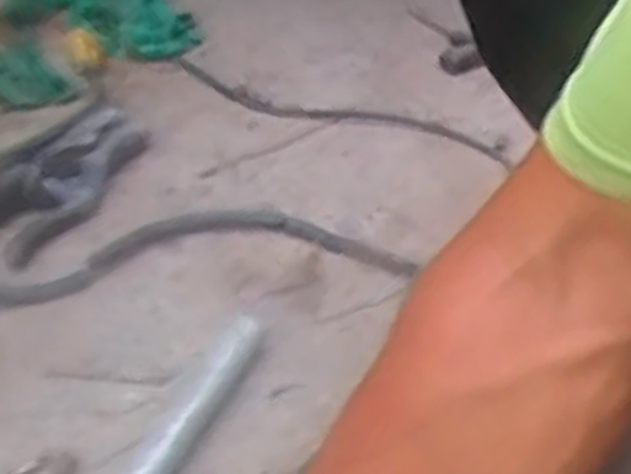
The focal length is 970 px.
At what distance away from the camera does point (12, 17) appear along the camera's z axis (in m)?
1.019

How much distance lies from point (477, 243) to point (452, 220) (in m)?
0.439

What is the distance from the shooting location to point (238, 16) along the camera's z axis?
1064 millimetres

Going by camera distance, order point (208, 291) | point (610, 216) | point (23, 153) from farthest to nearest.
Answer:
point (23, 153) → point (208, 291) → point (610, 216)

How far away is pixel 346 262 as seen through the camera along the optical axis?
0.738 metres

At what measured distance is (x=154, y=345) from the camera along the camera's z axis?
2.238ft

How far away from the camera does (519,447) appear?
0.343m

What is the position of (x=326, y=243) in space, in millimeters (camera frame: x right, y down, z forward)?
(8, 5, 757)

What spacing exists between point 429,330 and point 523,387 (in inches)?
1.48

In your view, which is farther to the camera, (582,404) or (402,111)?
(402,111)

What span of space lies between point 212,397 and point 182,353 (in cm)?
6.8

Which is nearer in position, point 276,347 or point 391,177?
point 276,347

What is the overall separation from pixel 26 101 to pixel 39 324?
1.036ft

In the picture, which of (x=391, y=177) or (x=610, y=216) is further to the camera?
(x=391, y=177)

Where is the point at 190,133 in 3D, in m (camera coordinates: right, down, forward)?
(-0.114, -0.094, 0.882)

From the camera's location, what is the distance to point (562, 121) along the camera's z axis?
32.0 centimetres

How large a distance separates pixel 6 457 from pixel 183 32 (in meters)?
0.551

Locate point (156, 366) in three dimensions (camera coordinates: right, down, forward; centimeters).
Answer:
(-10.9, 8.9, 66.6)

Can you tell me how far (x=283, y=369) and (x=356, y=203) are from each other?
0.670 feet

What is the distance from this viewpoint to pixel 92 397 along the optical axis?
639 millimetres

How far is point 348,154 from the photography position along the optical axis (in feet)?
2.889

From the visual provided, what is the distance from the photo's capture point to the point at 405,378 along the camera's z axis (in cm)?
35.1

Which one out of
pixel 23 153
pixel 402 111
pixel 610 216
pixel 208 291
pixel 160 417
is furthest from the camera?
pixel 402 111
